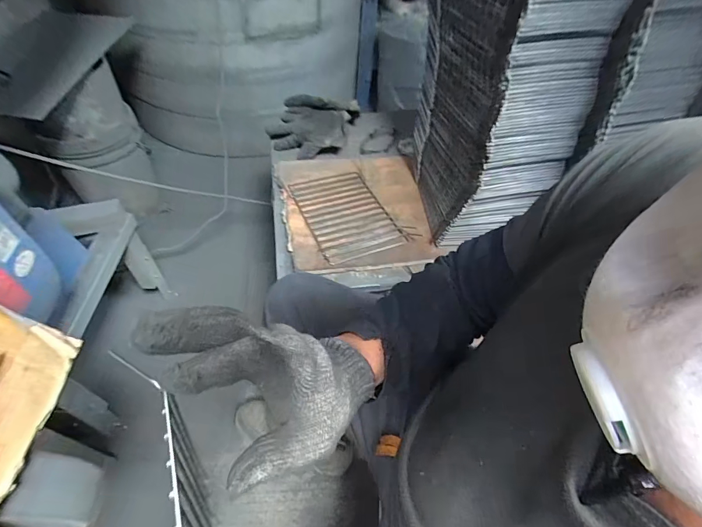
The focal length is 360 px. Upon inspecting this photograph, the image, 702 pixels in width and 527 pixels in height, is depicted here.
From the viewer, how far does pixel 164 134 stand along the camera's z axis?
167.2 centimetres

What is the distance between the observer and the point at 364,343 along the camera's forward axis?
1.168ft

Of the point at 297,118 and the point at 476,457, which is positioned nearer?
the point at 476,457

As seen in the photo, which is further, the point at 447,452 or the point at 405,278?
the point at 405,278

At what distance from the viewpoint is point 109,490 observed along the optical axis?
0.861 meters

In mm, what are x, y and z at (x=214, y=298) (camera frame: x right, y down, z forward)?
(-502, 129, 1332)

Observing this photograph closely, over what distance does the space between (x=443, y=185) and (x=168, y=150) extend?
1.489m

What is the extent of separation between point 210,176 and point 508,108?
1.607 metres

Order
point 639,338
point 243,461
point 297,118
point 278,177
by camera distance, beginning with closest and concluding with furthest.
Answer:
point 639,338 < point 243,461 < point 278,177 < point 297,118

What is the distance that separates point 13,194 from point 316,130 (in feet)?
2.234

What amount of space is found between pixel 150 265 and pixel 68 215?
0.282 metres

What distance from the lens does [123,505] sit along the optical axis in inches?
34.31

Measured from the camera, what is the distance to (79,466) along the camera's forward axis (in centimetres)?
35.2

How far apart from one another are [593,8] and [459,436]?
644mm

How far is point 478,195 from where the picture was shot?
2.304 feet

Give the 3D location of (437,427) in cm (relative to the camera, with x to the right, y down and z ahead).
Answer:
(8.3, 15.8, 35.0)

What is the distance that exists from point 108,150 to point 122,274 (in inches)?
16.93

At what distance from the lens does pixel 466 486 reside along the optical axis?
0.304 m

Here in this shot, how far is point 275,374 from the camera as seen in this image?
0.238 meters

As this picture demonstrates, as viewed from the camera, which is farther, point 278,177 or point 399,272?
point 278,177

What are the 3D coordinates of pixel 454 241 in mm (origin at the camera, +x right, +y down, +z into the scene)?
(223, -47, 780)

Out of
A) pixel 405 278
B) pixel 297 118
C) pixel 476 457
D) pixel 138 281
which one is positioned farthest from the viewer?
pixel 138 281

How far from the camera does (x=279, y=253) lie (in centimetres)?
75.6
